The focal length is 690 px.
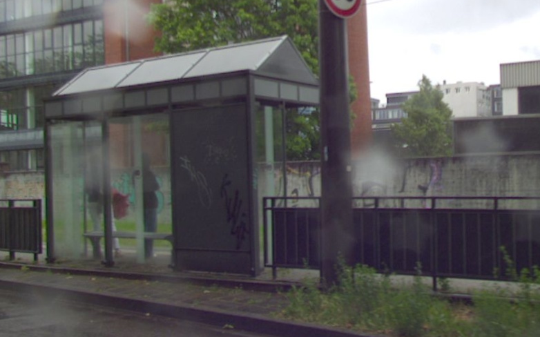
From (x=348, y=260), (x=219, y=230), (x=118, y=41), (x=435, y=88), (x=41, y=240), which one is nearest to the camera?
(x=348, y=260)

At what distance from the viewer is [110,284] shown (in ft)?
31.2

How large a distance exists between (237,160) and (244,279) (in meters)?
1.47

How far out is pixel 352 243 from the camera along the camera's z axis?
292 inches

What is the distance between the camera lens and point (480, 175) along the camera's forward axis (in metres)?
16.2

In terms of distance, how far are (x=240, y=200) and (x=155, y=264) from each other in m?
1.92

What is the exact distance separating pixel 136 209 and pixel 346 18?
5.25 meters

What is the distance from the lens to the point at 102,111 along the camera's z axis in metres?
10.4

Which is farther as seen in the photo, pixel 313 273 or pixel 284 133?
pixel 284 133

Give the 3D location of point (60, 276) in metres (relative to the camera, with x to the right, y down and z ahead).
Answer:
(-3.13, 1.59, 10.72)

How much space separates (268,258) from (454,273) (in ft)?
8.14

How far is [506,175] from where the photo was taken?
15.9 metres

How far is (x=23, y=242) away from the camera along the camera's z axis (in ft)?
38.5

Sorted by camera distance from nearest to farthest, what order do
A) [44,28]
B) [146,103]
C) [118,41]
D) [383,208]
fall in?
[383,208] → [146,103] → [118,41] → [44,28]

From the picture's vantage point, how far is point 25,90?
40870 millimetres

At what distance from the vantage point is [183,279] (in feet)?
30.0

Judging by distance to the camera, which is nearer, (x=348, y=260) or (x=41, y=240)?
(x=348, y=260)

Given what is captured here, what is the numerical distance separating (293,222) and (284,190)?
980 mm

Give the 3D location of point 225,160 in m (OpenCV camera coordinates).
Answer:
(-0.56, -0.09, 9.01)

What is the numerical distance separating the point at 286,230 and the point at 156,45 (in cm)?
2579

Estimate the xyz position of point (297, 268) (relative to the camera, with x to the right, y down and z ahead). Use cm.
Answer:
(35, 117, 833)

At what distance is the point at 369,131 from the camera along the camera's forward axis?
43482 mm

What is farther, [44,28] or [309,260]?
[44,28]
